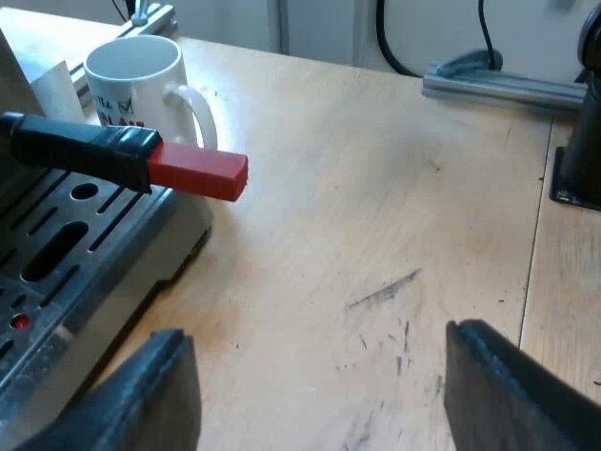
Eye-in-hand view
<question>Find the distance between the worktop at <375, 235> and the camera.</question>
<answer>18.2 inches</answer>
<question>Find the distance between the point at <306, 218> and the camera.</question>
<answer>18.8 inches</answer>
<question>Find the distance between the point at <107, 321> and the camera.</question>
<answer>13.9 inches</answer>
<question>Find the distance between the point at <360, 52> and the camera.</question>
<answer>55.7 inches</answer>
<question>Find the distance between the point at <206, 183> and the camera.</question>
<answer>11.0 inches</answer>
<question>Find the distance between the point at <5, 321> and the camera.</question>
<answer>13.1 inches</answer>
